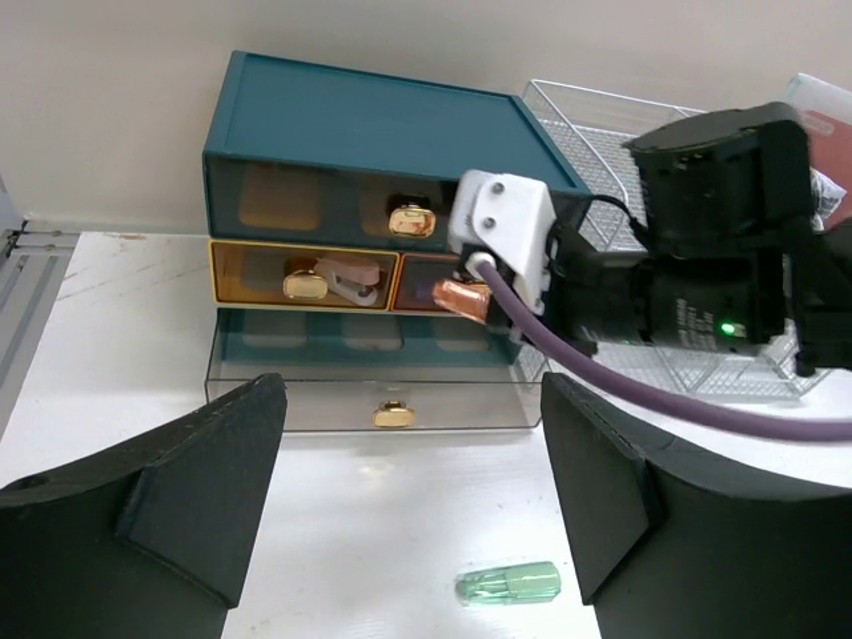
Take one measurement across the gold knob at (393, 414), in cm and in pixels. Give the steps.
Real size: about 3.7 cm
Edges: (373, 414), (414, 414)
Size in the image = 414 - 373 = 41 px
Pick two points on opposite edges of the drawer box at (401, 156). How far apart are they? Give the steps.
Real size: about 32.0 cm
Edges: (206, 143), (573, 169)
Size in the image = sqrt((573 - 206)^2 + (169 - 143)^2) = 368 px
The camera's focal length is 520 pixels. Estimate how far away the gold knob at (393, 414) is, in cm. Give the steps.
Depth = focal length * real size / size in the image = 520 * 3.7 / 41 = 46.9 cm
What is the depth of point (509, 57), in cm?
64.0
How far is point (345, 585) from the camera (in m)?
0.400
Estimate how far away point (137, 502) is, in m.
0.076
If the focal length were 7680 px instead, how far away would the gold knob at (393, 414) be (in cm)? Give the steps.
Depth = focal length * real size / size in the image = 7680 * 3.7 / 41 = 693.1 cm
